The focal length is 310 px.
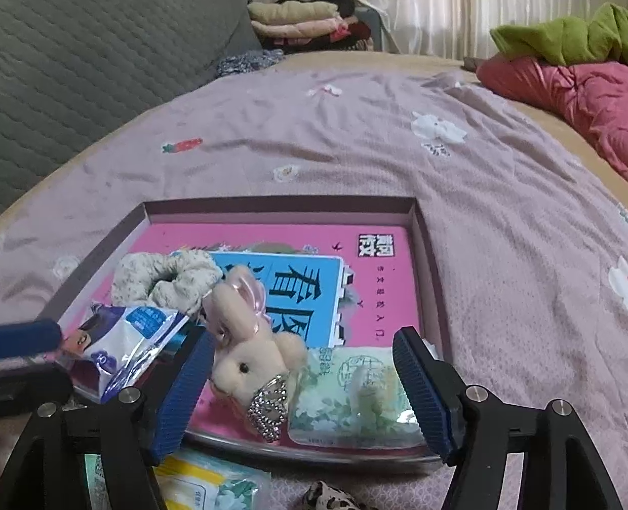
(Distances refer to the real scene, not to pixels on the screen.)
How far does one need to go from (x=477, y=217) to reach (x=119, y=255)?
14.48 inches

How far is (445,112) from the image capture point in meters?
0.508

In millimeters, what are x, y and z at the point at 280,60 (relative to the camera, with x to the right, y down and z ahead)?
(-155, -919, 1272)

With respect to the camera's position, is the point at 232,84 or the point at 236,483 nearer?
the point at 236,483

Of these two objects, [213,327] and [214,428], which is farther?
[213,327]

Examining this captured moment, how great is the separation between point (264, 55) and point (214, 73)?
279 mm

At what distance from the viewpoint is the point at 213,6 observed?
3.367ft

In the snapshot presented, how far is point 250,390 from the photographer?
134 mm

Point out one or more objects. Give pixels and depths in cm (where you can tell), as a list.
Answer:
- green tissue pack (352, 398): 13.5 cm
- shallow box (426, 226): 23.7 cm
- mauve sheet (514, 206): 28.7 cm
- beige plush bunny (256, 348): 14.5 cm
- grey padded headboard (33, 54)
- floral scrunchie (165, 277)

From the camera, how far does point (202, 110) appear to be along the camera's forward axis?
24.24 inches

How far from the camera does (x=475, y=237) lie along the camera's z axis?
0.851ft

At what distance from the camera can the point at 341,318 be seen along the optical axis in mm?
213

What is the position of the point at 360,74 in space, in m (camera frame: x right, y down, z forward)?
(0.136, -0.511, 0.776)

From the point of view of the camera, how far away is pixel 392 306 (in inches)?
8.47

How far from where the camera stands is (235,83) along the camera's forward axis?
779 millimetres

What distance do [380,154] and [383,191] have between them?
0.089m

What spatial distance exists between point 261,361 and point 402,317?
108mm

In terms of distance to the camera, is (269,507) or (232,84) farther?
(232,84)
